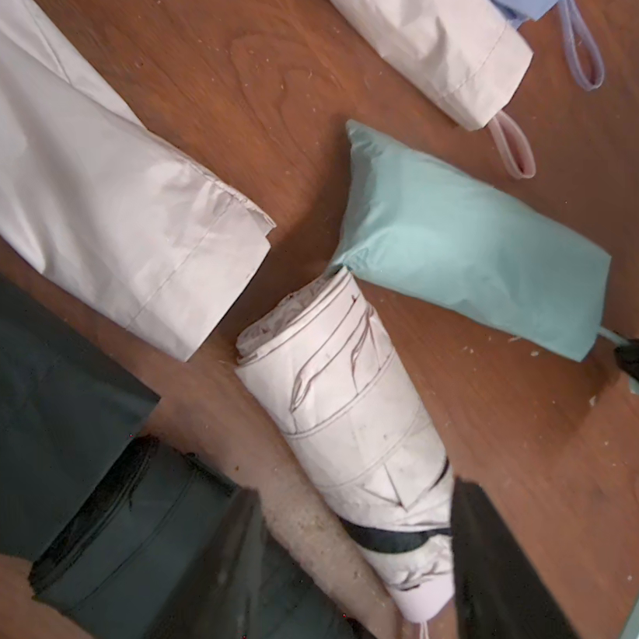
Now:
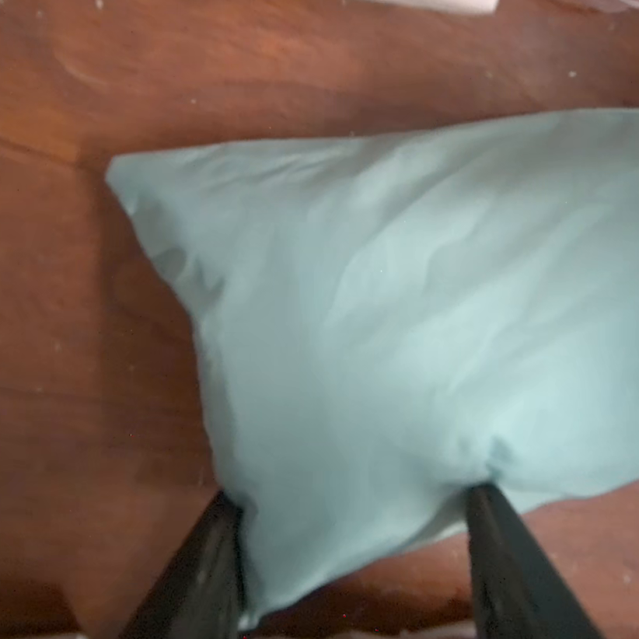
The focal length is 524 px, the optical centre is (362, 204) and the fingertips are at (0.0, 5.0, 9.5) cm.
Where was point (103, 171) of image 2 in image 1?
[343, 122]
